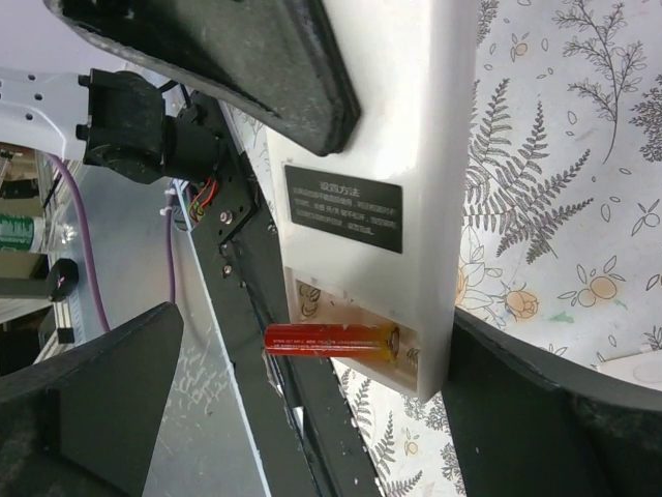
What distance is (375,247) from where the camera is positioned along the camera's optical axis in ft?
0.362

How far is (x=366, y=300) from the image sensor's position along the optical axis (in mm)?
122

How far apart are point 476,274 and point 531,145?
87mm

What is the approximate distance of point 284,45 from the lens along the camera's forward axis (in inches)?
3.57

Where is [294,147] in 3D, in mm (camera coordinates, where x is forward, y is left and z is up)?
(114, 10, 26)

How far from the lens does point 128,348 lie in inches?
4.04

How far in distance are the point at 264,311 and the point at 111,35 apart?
0.336 metres

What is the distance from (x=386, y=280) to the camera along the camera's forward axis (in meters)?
0.113

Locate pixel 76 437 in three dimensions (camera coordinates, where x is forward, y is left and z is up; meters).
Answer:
(0.079, 0.047, -0.035)

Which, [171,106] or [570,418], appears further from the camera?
[171,106]

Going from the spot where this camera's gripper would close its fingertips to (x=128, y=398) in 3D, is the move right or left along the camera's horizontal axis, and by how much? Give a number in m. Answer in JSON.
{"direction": "left", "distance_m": 0.039}

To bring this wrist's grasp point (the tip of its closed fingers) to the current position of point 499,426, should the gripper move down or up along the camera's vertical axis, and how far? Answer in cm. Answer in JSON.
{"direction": "down", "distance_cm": 1.8}

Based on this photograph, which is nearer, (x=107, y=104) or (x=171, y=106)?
(x=107, y=104)

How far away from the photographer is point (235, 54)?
3.94 inches

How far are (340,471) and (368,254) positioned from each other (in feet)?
0.966

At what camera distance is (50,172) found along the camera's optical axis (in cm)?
90.9

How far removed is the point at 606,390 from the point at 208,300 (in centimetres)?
44.9

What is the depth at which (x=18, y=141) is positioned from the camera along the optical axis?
14.22 inches

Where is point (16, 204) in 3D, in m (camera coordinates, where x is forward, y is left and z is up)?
(1.518, 1.120, 0.156)

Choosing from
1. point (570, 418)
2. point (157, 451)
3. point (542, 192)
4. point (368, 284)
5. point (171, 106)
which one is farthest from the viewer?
point (171, 106)

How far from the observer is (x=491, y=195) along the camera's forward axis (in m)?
0.295

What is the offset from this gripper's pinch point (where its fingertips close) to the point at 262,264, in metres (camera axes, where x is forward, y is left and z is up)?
(0.284, 0.058, 0.004)

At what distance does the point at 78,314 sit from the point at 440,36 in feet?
2.617

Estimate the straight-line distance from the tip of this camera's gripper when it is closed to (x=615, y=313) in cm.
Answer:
18.8

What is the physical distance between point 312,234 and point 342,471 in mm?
287

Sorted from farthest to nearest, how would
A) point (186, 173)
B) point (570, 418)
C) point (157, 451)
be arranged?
point (157, 451), point (186, 173), point (570, 418)

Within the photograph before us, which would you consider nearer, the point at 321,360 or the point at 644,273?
the point at 644,273
